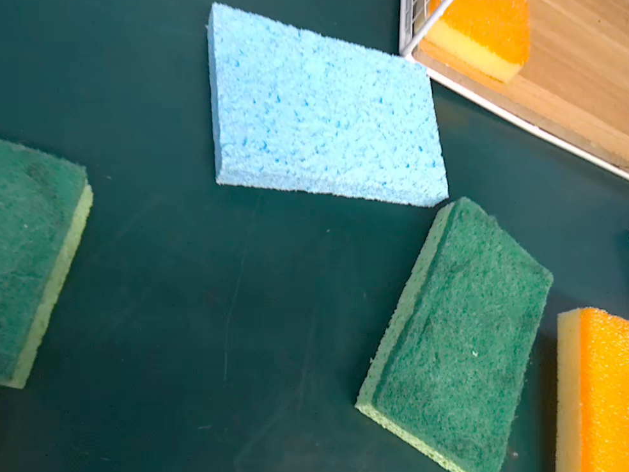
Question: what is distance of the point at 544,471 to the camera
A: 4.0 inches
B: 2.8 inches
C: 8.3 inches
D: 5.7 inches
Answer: C

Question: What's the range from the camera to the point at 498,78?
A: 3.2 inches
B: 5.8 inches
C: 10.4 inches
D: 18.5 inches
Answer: C

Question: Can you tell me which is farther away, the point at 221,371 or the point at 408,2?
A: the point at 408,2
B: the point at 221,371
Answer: A

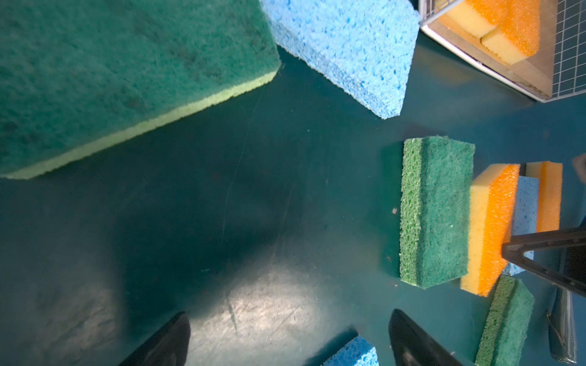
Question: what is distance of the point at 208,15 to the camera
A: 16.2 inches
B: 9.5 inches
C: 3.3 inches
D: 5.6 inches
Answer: C

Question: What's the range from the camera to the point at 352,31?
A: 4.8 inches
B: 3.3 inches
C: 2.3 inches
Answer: A

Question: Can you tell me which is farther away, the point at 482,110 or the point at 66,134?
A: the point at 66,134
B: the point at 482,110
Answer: B

